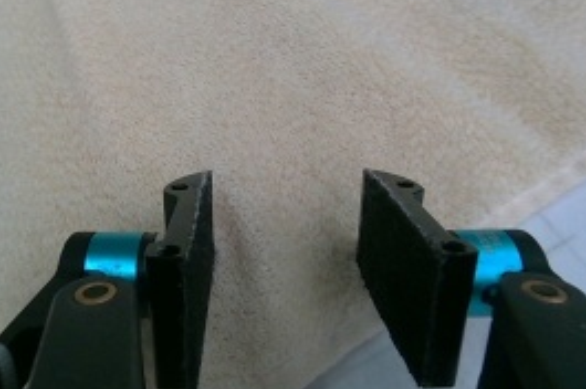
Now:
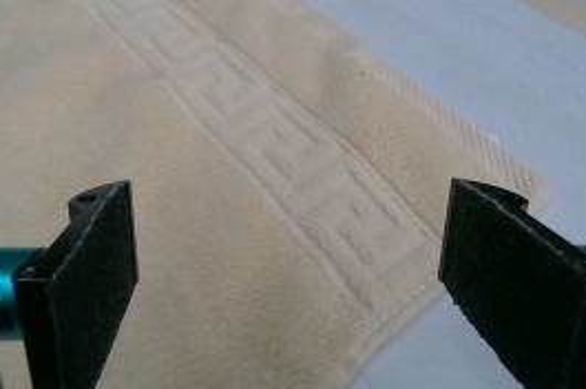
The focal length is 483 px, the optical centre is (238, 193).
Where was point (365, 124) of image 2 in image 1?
out of view
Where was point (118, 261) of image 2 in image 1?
on the gripper
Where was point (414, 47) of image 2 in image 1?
out of view
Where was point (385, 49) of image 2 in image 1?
out of view
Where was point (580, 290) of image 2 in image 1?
on the gripper
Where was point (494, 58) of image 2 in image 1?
out of view
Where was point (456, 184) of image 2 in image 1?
on the gripper
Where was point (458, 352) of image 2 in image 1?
out of view
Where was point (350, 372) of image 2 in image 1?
out of view
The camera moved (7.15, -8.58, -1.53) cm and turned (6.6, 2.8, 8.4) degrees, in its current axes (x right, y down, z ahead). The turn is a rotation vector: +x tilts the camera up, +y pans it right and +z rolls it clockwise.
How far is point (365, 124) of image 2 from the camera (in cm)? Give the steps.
Same point in image 1: out of view, so can't triangulate
Depth by eye ~ 21.1 cm
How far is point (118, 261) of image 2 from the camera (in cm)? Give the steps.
Same point in image 1: it moves with the camera, so can't triangulate
Depth by eye ~ 9.5 cm
